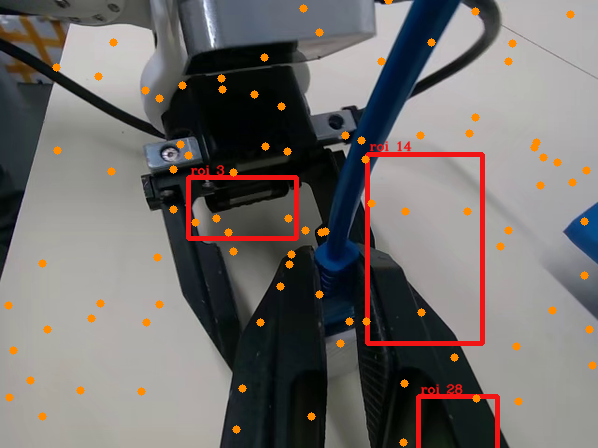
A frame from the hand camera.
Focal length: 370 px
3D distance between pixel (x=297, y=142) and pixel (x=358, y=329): 6.5 centimetres
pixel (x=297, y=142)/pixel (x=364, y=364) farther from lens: Pixel (x=297, y=142)
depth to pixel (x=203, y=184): 12.6 centimetres
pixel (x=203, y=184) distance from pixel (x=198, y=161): 1.0 centimetres
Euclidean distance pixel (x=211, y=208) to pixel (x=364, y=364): 8.7 centimetres
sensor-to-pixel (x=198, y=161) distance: 11.9 centimetres
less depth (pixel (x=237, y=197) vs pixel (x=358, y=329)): Pixel (x=358, y=329)
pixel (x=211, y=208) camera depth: 14.0 centimetres
